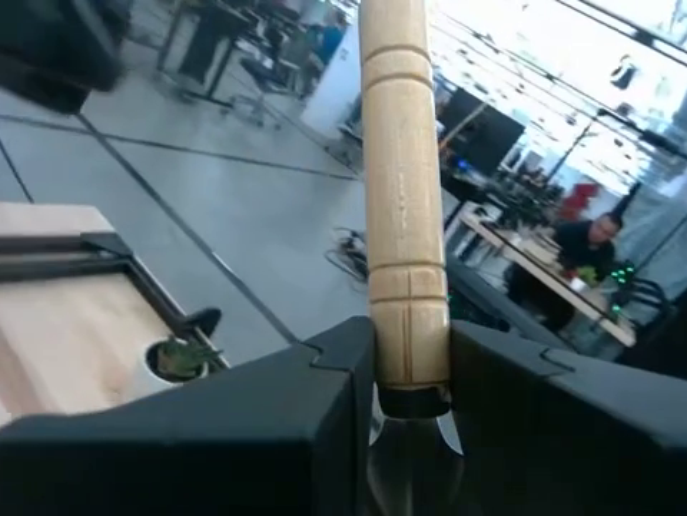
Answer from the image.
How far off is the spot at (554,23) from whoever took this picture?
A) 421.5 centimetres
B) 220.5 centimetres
A) 421.5 centimetres
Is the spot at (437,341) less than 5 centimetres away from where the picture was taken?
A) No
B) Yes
A) No
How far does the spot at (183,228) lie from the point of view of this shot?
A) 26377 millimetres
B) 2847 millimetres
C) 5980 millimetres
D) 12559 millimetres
B) 2847 millimetres
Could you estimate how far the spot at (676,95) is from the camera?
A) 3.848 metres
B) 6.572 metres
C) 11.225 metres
A) 3.848 metres
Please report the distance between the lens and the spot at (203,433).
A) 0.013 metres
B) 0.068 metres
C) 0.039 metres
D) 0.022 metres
C) 0.039 metres
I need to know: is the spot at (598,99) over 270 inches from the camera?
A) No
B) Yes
A) No
